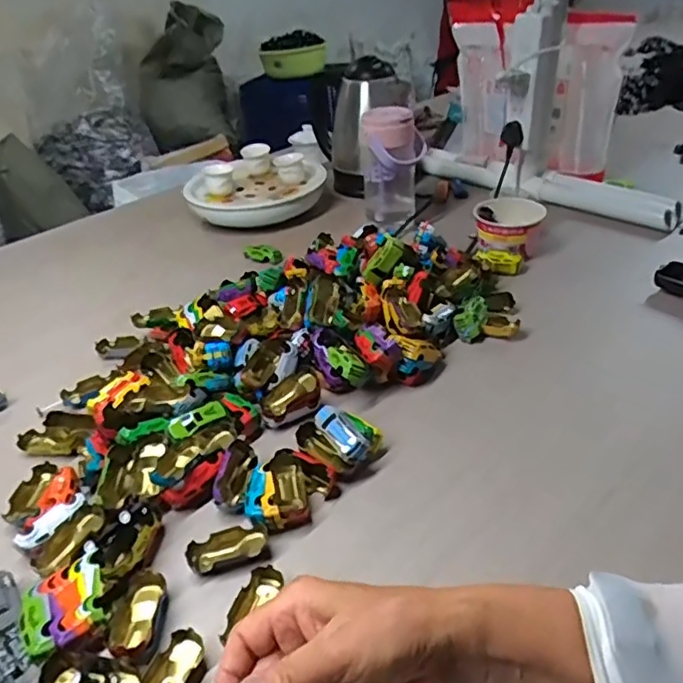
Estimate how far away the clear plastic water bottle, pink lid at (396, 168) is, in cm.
93.0
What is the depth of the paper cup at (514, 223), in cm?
84.3
